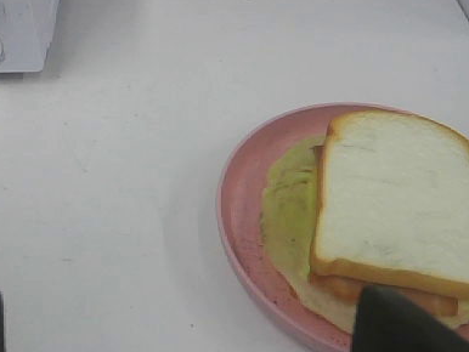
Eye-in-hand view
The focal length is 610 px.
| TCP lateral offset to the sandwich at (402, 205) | 15 cm right |
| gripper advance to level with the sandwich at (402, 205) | 25 cm |
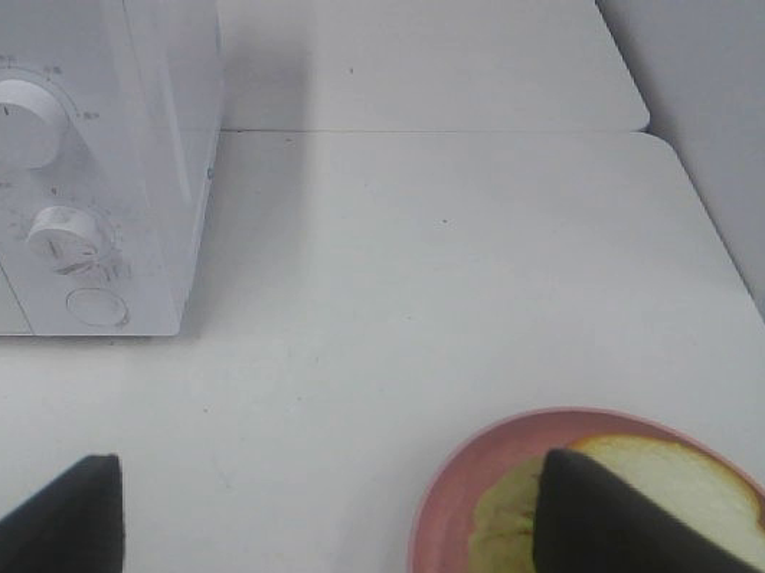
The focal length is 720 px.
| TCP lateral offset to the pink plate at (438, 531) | 6 cm right |
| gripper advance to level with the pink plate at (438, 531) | 21 cm |
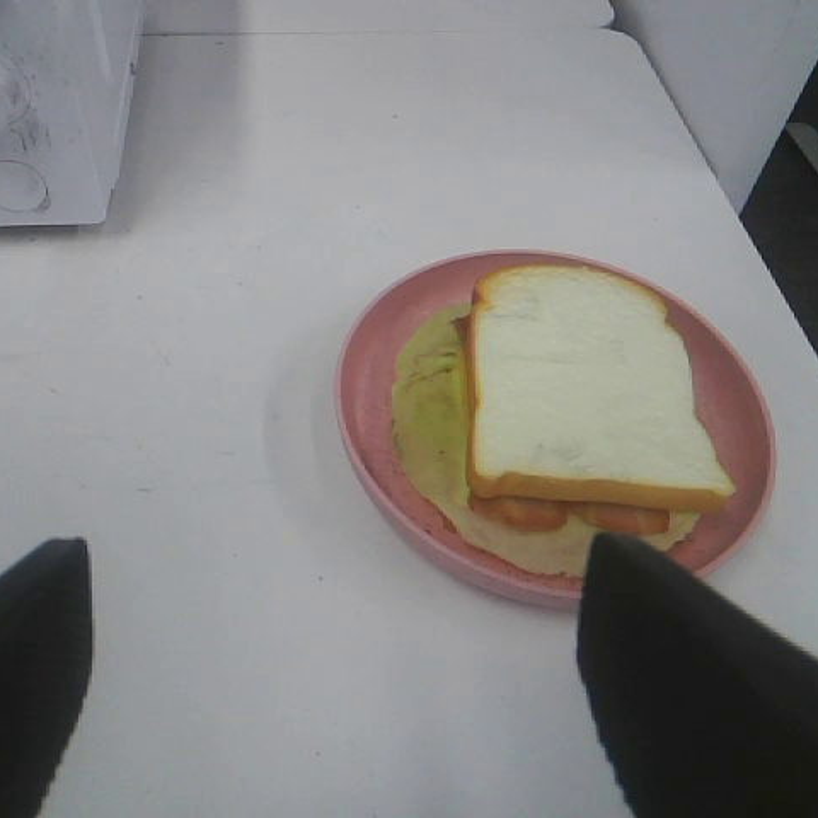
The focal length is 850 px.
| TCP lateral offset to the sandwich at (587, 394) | 12 cm right |
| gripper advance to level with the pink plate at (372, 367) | 31 cm |
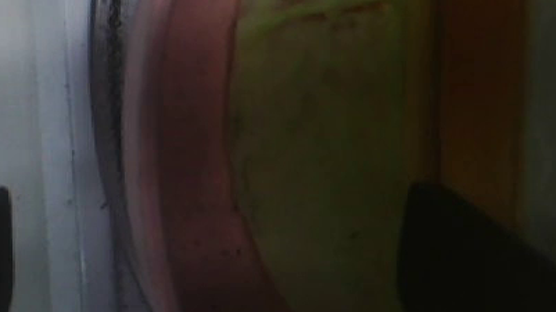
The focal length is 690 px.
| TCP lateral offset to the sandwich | 3 cm right |
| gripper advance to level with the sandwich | 4 cm |
